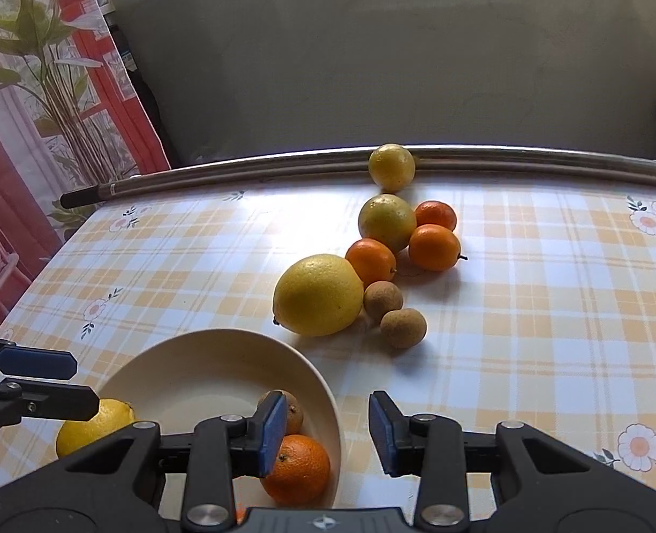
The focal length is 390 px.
What's the extra depth of the large lemon at 318,293 beyond the mandarin at 298,468 in centimeters?
7.3
ok so the metal pole at 541,160 and the greenish citrus at 386,222, which one is further away from the camera in this shot
metal pole
At what distance from the camera does the small lemon at 390,166 appear in centimeters?
38.0
In terms of depth, which comes first from the camera: the surface at 66,294 or the surface at 88,351?
surface at 88,351
